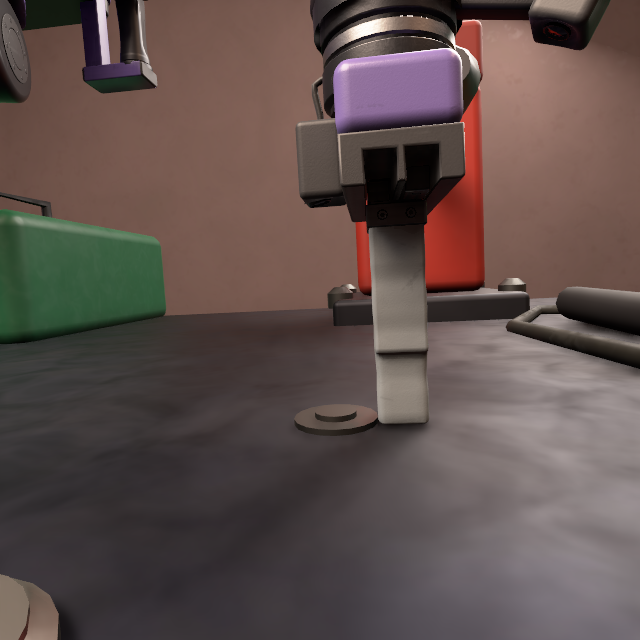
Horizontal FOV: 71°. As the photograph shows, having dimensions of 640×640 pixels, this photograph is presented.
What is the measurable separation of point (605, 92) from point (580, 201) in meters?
0.514

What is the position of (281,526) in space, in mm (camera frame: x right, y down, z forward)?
(-12, 64, 139)

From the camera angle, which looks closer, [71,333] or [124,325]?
[71,333]

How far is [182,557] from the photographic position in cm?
12.5

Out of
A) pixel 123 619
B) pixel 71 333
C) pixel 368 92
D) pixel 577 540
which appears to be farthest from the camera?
pixel 71 333

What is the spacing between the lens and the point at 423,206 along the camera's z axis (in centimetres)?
20.5

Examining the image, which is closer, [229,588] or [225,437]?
[229,588]

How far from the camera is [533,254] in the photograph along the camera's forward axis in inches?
88.31

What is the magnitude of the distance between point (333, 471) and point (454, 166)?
0.407 ft

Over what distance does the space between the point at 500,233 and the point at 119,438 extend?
2310mm

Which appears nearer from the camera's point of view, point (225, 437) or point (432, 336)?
point (225, 437)

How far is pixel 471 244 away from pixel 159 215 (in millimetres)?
2051

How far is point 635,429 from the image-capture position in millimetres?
203

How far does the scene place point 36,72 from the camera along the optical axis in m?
2.418

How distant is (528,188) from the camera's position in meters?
2.216

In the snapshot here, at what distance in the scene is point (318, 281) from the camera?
2.368 meters

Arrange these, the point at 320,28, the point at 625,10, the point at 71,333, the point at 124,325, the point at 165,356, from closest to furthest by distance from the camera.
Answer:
the point at 320,28 < the point at 165,356 < the point at 71,333 < the point at 124,325 < the point at 625,10

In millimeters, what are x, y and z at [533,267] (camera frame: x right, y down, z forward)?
(1067, -262, 2249)

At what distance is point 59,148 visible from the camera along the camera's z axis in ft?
8.023

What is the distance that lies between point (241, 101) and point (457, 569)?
8.350 ft

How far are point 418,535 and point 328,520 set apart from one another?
2.8cm

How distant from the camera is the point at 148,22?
2.331 meters

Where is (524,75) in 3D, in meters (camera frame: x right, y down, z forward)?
(0.986, -1.179, 2.169)
